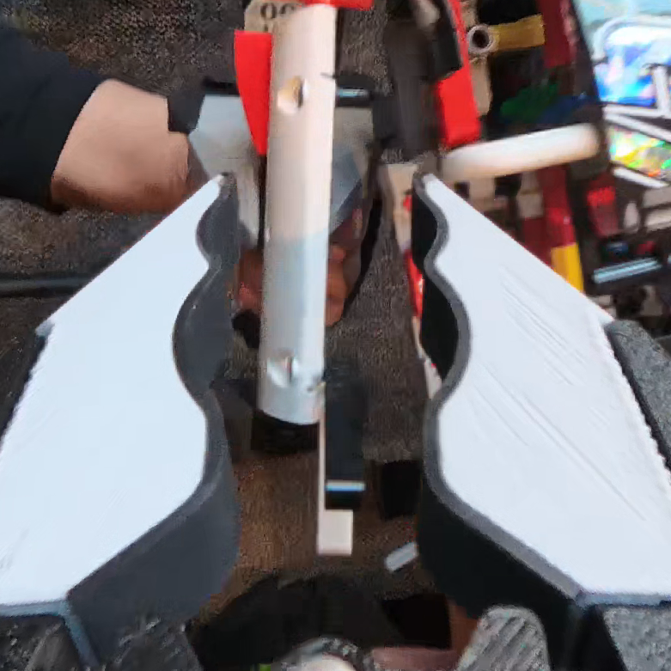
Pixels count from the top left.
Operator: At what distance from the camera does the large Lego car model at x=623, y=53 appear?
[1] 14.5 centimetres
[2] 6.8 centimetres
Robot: [1]
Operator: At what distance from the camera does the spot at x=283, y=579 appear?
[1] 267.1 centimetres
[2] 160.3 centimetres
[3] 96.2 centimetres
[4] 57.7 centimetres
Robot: [3]
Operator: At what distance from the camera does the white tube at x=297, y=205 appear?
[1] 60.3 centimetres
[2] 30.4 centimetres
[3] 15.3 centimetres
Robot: [3]
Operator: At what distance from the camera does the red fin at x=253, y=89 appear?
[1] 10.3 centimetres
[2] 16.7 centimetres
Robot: [2]
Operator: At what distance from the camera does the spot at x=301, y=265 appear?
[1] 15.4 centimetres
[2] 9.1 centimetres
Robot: [1]
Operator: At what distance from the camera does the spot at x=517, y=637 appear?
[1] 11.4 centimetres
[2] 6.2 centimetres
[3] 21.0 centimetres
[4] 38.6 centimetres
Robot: [2]
